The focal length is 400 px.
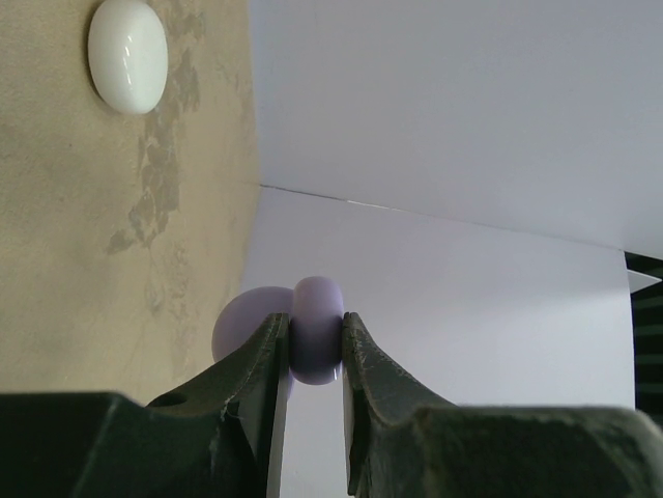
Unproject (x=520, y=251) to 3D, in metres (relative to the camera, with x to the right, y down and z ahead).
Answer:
(0.439, -0.002, 0.959)

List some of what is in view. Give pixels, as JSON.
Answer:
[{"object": "charging case", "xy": [316, 328]}]

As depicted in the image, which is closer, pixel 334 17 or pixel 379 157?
pixel 334 17

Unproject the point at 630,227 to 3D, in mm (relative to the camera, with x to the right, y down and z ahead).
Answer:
(658, -55, 893)

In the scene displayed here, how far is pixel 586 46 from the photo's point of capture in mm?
482

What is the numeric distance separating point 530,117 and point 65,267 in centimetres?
63.4

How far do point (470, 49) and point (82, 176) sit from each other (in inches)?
19.14

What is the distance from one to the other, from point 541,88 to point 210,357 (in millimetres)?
614

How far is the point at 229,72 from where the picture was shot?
426mm

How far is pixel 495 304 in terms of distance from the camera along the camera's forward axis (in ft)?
2.990

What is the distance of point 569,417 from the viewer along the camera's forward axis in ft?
0.109

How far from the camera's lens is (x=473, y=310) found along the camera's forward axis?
0.899 metres

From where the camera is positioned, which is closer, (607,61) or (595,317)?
(607,61)

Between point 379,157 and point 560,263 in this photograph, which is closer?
point 379,157

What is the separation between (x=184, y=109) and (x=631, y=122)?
2.068 ft

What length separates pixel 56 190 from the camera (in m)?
0.164

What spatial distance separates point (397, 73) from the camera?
1.832ft

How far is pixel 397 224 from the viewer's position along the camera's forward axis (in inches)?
36.82
